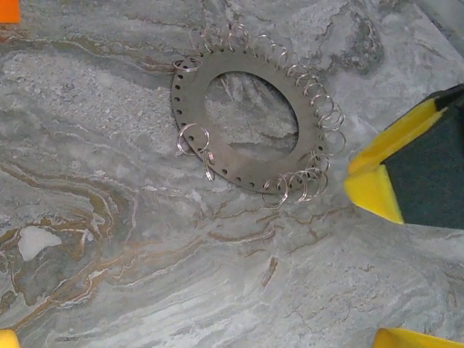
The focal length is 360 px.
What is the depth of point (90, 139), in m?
0.229
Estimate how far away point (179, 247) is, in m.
0.224
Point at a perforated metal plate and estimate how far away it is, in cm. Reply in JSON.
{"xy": [248, 172], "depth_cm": 26.4}
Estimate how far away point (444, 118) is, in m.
0.163
